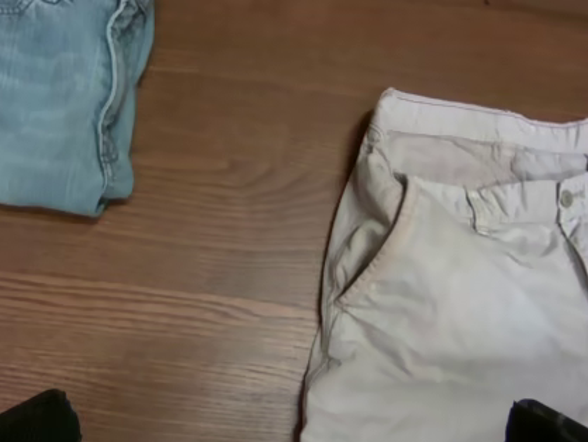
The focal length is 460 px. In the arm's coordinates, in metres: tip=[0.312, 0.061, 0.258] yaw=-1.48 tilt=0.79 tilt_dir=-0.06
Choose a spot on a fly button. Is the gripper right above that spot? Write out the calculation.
Fly button: at (567, 200)
Going straight down, the gripper lands at: (234, 408)
Offset right in the picture ≈ 0.301 m
Offset up in the picture ≈ 0.189 m
Picture right, in the arm's axes = (cos(yaw), sin(yaw)) = (cos(-1.48), sin(-1.48)) = (0.091, -0.996)
Picture up, in the arm's axes = (-sin(yaw), cos(yaw)) = (0.996, 0.091)
Move = offset right × picture right + offset up × picture up = 0.301 × (0.091, -0.996) + 0.189 × (0.996, 0.091) = (0.216, -0.283) m
New position = tip + move = (0.312, 0.061) + (0.216, -0.283) = (0.528, -0.222) m
Distance to move = √(0.216² + (-0.283)²) = 0.356 m
Lined up (within 0.02 m)? 0.356 ≥ 0.02, so no
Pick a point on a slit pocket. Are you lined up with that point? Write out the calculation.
Slit pocket: at (367, 268)
Going straight down, the gripper lands at: (234, 408)
Offset right in the picture ≈ 0.092 m
Offset up in the picture ≈ 0.101 m
Picture right, in the arm's axes = (cos(yaw), sin(yaw)) = (cos(-1.48), sin(-1.48)) = (0.091, -0.996)
Picture up, in the arm's axes = (-sin(yaw), cos(yaw)) = (0.996, 0.091)
Move = offset right × picture right + offset up × picture up = 0.092 × (0.091, -0.996) + 0.101 × (0.996, 0.091) = (0.109, -0.082) m
New position = tip + move = (0.312, 0.061) + (0.109, -0.082) = (0.421, -0.021) m
Distance to move = √(0.109² + (-0.082)²) = 0.136 m
Lined up (within 0.02 m)? 0.136 ≥ 0.02, so no
